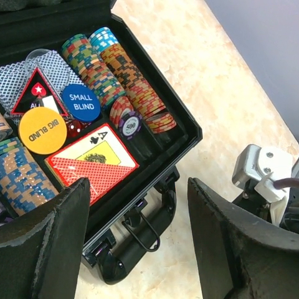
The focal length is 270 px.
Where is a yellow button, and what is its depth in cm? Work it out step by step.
Location: (42, 130)
Edges: (25, 113), (59, 147)
Size in pixels = sqrt((59 - 25)**2 + (147 - 113)**2) = 48 px
Actual size ~ 4.7 cm
Depth = focal length * actual size / size in pixels = 270 * 4.7 / 48 = 26.4 cm
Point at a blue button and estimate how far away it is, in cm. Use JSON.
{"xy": [80, 102], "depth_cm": 30.8}
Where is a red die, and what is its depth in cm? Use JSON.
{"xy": [73, 127], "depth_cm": 29.6}
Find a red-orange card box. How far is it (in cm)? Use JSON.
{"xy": [92, 161], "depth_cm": 29.2}
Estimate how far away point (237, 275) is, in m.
0.07
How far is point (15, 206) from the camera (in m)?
0.23
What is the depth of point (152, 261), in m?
0.32
